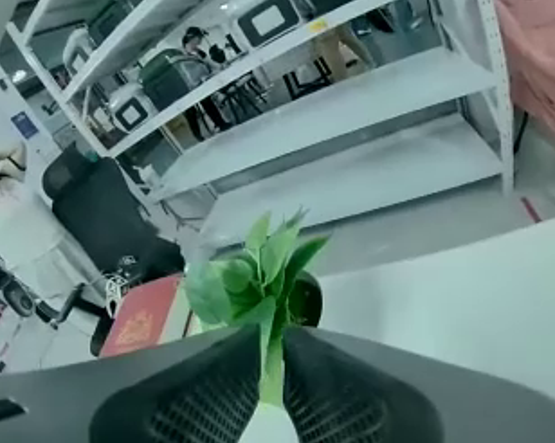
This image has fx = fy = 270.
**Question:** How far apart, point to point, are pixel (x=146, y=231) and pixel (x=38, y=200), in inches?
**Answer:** 24.4 inches

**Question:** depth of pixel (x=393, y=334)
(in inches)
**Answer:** 11.1 inches

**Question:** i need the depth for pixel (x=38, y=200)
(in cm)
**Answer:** 111.5 centimeters

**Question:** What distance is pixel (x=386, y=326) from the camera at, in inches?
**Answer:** 11.5 inches

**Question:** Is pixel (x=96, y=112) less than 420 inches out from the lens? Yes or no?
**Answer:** yes

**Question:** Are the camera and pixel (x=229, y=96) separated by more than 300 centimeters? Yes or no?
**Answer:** yes

